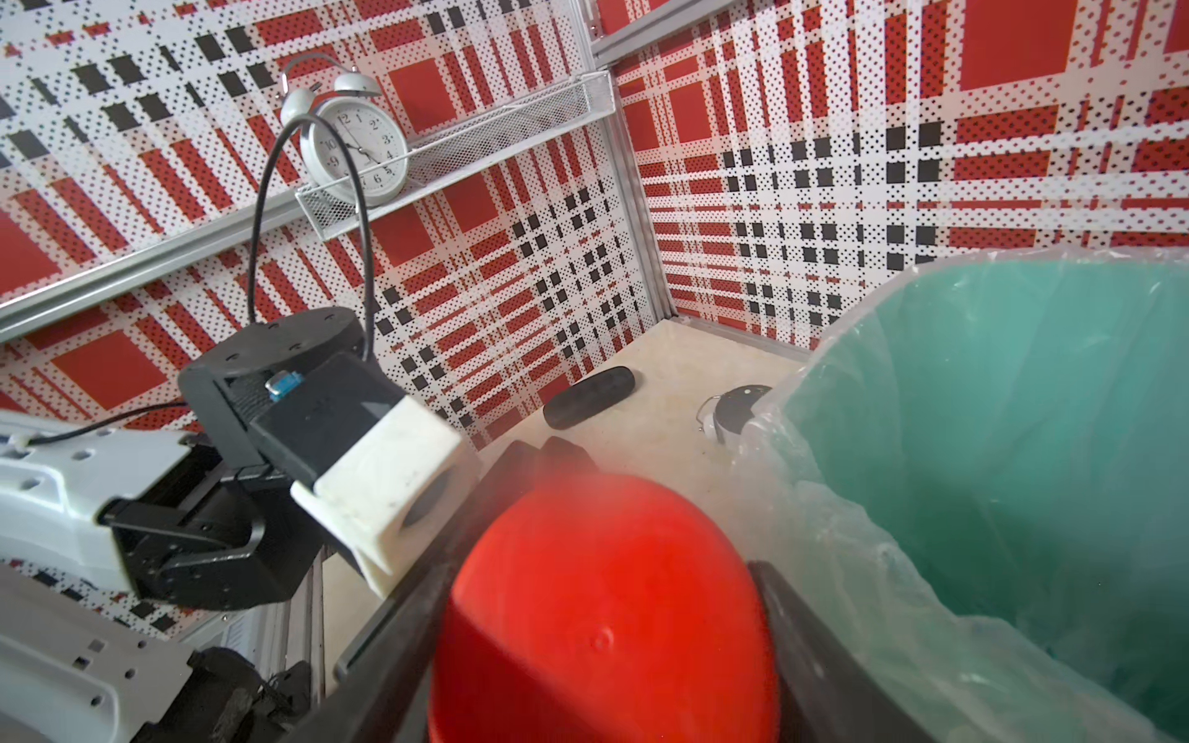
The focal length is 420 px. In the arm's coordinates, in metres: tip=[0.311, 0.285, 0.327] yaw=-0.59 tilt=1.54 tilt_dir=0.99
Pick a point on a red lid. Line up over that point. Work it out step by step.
Red lid: at (604, 618)
Going straight down, the gripper lands at: (601, 602)
Error right in the image: about 0.006 m
Error up in the image: about -0.016 m
Image right, in the arm's axes = (cos(yaw), sin(yaw)) = (cos(-0.59), sin(-0.59)) = (0.831, -0.556)
Image up, in the arm's axes = (-sin(yaw), cos(yaw)) = (0.556, 0.831)
Move = error right * image right + error up * image up = 0.006 * (0.831, -0.556) + (-0.016) * (0.556, 0.831) = (-0.004, -0.017) m
Goal = tip + move = (0.311, 0.285) + (-0.004, -0.017) = (0.307, 0.268) m
Distance to move = sqrt((-0.004)^2 + (-0.017)^2) = 0.017 m
Lined up to begin with (within 0.02 m)? 0.017 < 0.02, so yes
